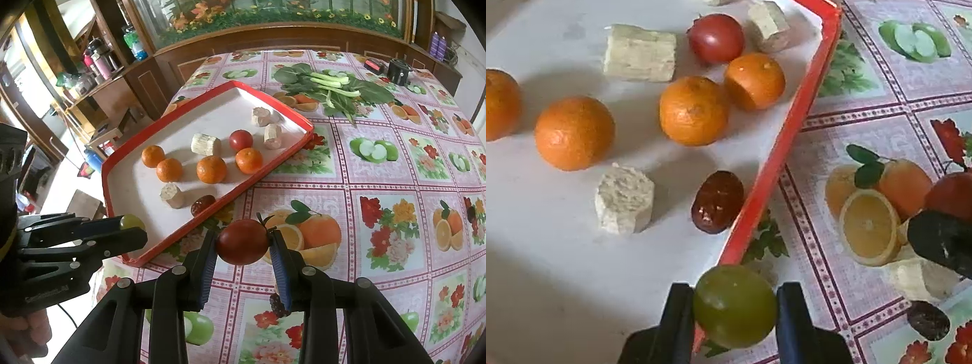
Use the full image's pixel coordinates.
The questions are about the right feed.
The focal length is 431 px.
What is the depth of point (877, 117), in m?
0.281
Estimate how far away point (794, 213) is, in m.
0.231
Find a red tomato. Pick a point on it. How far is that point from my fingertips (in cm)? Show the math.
Where the fingertips would meet: pixel (732, 296), depth: about 13.1 cm
Red tomato: pixel (716, 38), depth: about 22.9 cm
Forward = object depth - fingertip depth = 22.9 - 13.1 = 9.8 cm
Right of the fingertips: about -0.9 cm
Down from the fingertips: about -11.5 cm
Straight-line distance = sqrt(forward^2 + right^2 + down^2) = sqrt(9.8^2 + (-0.9)^2 + (-11.5)^2) = 15.1 cm
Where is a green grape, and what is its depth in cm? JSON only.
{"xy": [735, 306], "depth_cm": 10.8}
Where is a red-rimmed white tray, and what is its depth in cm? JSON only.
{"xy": [789, 137], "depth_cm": 21.1}
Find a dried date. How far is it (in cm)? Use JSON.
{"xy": [716, 199], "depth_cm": 19.4}
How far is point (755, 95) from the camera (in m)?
0.228
